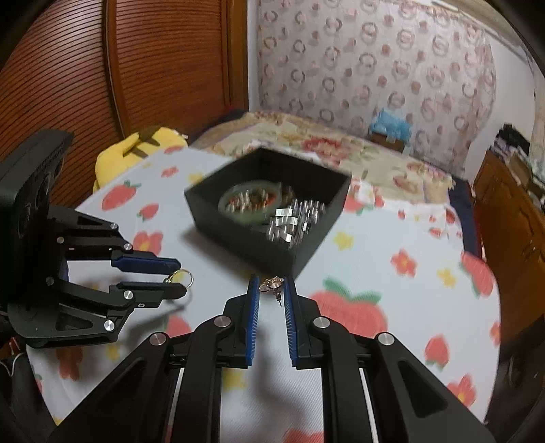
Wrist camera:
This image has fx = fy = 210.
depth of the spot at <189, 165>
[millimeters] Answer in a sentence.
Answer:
I'd estimate 346 mm.
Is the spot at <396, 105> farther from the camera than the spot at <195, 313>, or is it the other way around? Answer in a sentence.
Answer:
I think the spot at <396, 105>.
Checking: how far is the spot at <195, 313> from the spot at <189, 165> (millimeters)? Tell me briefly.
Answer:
About 273 mm.
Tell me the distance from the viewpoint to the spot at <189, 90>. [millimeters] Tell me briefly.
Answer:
Roughly 866 mm.
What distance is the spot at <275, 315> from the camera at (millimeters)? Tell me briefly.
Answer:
168 mm, roughly.
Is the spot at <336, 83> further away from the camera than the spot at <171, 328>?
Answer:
Yes
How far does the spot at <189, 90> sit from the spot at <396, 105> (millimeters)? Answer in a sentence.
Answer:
It's about 1656 mm.
